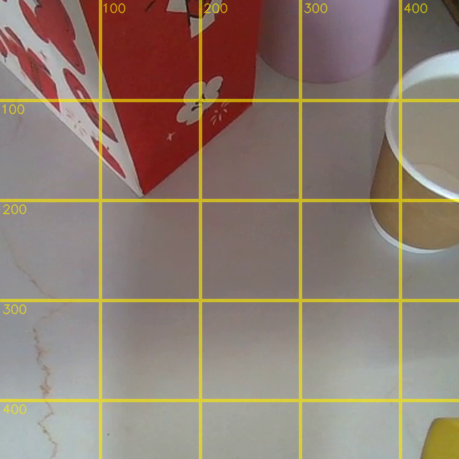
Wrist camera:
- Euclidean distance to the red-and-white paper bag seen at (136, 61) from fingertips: 192 mm.
